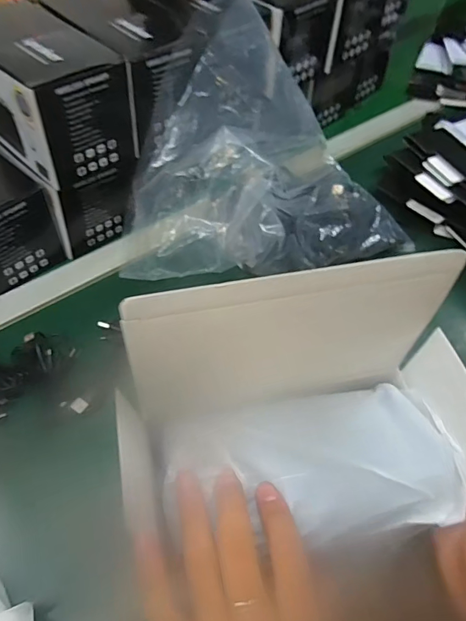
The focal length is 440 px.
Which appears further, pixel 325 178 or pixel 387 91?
pixel 387 91

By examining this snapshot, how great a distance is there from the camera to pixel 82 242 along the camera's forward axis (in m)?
0.539

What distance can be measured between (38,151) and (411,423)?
1.402 ft

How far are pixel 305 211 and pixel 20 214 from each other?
0.997 ft

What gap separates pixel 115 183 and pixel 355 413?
1.265ft

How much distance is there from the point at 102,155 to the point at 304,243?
236 mm

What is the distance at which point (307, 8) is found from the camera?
0.574 meters

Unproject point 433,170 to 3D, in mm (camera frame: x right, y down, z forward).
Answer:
(249, -174, 583)

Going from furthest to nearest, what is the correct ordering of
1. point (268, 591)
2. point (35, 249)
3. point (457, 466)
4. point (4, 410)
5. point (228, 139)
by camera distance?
point (35, 249) → point (228, 139) → point (4, 410) → point (457, 466) → point (268, 591)

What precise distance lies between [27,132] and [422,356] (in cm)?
42.1

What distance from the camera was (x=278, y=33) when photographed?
56.6 centimetres

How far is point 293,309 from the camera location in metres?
0.285

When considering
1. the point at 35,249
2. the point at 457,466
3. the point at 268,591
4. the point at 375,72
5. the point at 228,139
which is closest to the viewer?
the point at 268,591

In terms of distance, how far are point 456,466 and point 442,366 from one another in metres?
0.063

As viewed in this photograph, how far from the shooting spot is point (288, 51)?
1.972 ft

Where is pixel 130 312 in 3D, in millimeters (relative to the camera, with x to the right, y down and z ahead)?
(-53, 1, 222)

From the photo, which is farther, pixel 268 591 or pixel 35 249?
pixel 35 249

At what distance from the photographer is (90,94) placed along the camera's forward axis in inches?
16.82

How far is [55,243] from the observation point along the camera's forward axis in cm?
51.5

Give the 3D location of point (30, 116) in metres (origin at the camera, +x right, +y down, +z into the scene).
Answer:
(-0.191, -0.181, 0.414)

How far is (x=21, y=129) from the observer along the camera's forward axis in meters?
0.446

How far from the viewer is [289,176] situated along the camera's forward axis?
0.603 meters

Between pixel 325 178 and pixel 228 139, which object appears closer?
pixel 228 139
